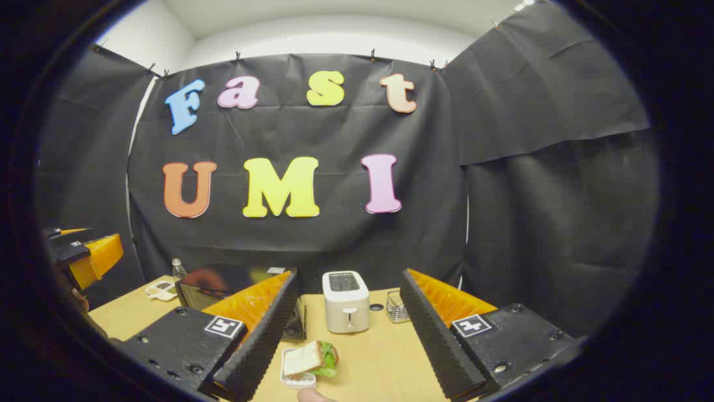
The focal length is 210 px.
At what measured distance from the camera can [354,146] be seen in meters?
0.959

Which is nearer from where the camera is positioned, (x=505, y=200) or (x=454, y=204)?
(x=505, y=200)

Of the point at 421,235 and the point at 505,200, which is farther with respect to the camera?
the point at 421,235

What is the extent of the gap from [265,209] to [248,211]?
0.086m

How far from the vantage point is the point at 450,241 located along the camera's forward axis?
1.031m

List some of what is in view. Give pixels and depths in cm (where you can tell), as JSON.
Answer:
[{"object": "dish", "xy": [161, 288]}, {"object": "small wire rack", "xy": [399, 306]}, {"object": "white toaster", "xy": [346, 301], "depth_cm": 51.8}, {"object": "small bottle", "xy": [179, 269], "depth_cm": 46.4}, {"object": "oven", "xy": [218, 282], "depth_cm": 45.6}]

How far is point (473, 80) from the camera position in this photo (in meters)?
0.781

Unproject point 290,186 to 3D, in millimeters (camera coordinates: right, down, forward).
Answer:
(-298, -74, 910)

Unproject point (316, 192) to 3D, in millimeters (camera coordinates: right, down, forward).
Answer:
(-180, -45, 931)

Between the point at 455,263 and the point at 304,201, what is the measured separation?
2.940 ft

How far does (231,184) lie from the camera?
2.776 ft

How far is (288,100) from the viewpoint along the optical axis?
89.7cm

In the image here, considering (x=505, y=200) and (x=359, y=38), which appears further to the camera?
(x=359, y=38)

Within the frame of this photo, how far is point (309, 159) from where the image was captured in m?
0.931

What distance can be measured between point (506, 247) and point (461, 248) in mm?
338

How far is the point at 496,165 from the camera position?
77.7cm

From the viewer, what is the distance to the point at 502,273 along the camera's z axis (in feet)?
2.353

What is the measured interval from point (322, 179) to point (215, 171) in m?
0.533
